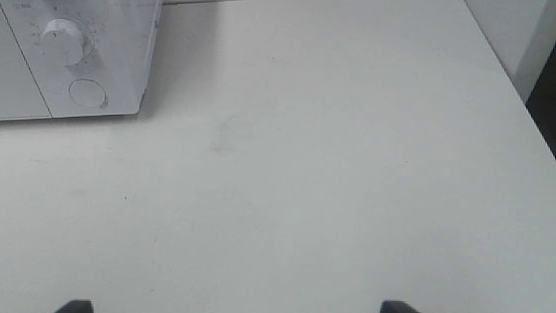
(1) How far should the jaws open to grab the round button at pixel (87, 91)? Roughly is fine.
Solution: 36 millimetres.
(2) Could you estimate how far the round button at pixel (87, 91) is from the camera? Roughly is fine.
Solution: 496 millimetres.
